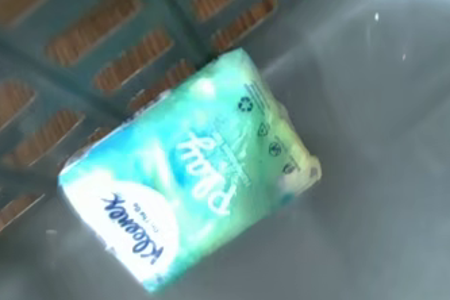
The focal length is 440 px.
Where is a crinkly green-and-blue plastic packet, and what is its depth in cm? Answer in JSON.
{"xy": [204, 164], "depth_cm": 14.1}
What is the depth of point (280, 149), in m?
0.144
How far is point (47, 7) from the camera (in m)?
0.099
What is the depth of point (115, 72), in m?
0.132
